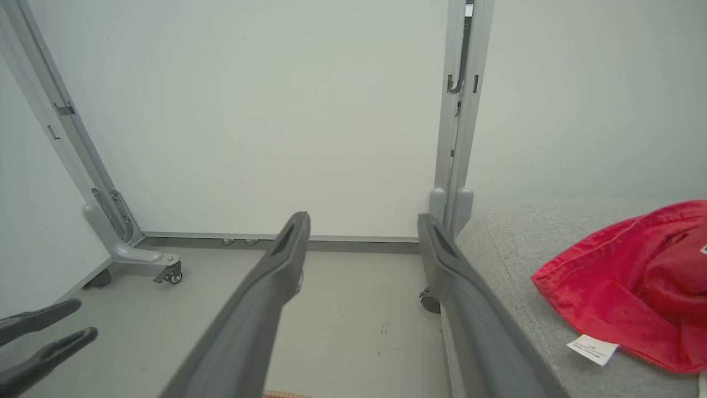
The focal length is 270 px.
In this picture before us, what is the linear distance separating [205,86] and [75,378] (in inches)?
28.19

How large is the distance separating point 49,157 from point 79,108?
0.538 feet

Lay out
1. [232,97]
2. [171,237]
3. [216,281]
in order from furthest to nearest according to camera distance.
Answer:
[171,237] > [216,281] > [232,97]

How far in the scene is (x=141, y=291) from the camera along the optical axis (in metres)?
0.771

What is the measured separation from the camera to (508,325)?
0.206 feet

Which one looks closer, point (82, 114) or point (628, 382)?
point (628, 382)

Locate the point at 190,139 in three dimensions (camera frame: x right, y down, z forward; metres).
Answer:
(-0.429, -0.155, 0.708)

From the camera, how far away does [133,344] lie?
62.3cm

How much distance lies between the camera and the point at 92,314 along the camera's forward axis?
707mm

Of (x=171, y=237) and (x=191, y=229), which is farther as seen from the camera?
(x=171, y=237)

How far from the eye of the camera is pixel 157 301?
2.407ft

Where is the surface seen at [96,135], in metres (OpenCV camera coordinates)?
(-0.717, -0.175, 0.733)

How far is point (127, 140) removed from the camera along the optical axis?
730mm

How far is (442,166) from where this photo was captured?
0.667 metres

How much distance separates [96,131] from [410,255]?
0.960 metres

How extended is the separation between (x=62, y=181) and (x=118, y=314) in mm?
372

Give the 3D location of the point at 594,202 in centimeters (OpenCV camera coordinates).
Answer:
(34.8, 0.6, 38.1)

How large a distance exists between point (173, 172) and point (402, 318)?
0.734 metres

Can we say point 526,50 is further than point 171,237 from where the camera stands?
No

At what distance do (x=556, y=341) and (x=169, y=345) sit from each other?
0.751 metres

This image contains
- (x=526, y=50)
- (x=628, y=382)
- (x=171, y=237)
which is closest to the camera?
(x=628, y=382)

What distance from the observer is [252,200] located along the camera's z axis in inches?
30.69

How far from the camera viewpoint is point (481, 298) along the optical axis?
7.0 cm
